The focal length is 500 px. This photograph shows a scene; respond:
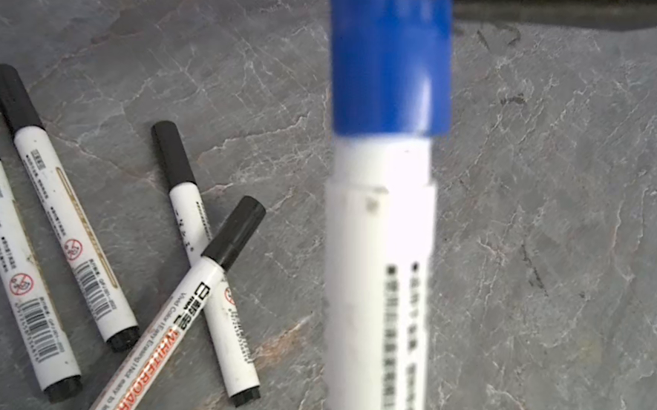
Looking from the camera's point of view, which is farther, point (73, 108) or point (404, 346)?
point (73, 108)

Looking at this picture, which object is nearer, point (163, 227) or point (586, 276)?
point (163, 227)

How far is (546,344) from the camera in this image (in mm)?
297

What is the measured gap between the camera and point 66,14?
0.285 m

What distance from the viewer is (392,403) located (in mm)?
60

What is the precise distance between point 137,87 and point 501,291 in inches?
9.31

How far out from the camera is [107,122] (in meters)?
0.265

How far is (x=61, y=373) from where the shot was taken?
19.6 cm

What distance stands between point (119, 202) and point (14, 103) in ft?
0.194

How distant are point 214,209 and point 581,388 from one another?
0.238m

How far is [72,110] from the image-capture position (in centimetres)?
26.2

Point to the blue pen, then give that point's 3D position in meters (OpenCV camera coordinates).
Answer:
[378, 317], at (0.006, 0.013, 0.058)

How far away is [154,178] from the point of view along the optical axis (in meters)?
0.260

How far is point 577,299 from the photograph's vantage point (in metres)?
0.322

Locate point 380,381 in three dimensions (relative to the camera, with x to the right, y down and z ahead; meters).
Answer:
(0.006, 0.020, 0.059)

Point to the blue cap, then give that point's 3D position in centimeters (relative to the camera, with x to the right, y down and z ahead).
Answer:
(389, 47), at (0.6, -1.5, 5.3)

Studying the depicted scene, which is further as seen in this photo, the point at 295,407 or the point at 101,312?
the point at 295,407

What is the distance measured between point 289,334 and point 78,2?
204mm

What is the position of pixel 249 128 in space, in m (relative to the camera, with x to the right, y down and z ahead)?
(-0.044, -0.039, 0.293)
